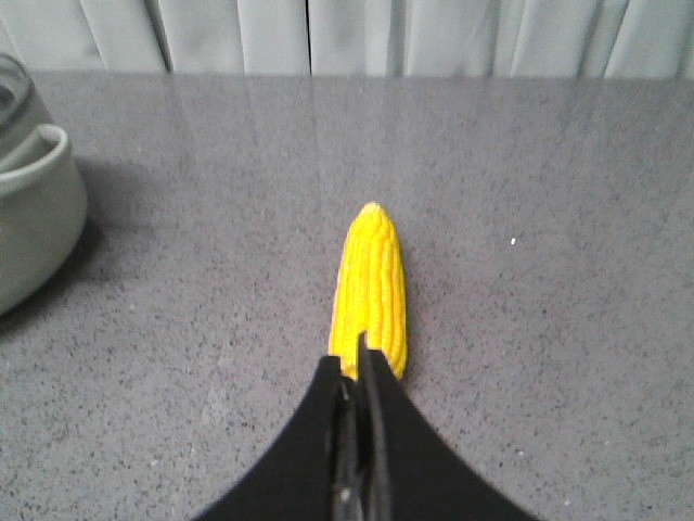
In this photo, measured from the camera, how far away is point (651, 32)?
664 mm

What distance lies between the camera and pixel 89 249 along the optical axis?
470 mm

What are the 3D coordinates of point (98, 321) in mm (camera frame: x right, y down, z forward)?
(-186, 56, 408)

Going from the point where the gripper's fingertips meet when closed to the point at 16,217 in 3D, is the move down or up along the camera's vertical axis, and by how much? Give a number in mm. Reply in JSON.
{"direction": "up", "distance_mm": 53}

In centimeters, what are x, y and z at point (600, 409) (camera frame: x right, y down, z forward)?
(16.5, 10.4, 34.7)

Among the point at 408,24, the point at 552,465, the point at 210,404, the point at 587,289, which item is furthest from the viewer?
the point at 408,24

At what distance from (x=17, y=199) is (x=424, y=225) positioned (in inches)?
12.61

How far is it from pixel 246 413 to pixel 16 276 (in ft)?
0.640

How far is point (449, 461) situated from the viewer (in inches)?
2.89

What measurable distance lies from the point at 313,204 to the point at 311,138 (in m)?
0.124

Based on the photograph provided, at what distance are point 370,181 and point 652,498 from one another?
348 millimetres

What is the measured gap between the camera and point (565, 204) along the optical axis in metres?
0.506

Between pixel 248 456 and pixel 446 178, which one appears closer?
pixel 248 456

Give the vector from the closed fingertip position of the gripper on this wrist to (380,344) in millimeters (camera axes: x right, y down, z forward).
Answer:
(20, 29, 219)

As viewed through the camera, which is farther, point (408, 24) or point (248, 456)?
point (408, 24)

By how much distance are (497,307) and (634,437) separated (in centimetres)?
12.3

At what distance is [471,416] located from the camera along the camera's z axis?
1.132ft

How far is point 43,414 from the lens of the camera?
352 mm

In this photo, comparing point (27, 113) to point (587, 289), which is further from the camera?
point (587, 289)

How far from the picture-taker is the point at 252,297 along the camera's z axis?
42.4 cm

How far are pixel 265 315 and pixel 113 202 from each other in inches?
8.57

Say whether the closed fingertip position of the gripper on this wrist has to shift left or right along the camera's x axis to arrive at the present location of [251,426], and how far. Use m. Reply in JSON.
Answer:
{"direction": "left", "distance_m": 0.062}

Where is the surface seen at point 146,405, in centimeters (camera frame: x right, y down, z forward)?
(-13.0, 10.4, 35.5)

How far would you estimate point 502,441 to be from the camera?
0.333m

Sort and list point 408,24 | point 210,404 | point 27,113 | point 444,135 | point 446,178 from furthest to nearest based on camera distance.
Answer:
point 408,24 > point 444,135 > point 446,178 > point 27,113 > point 210,404

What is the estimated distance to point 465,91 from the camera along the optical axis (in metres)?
0.683

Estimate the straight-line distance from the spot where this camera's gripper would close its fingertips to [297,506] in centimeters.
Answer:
5.4
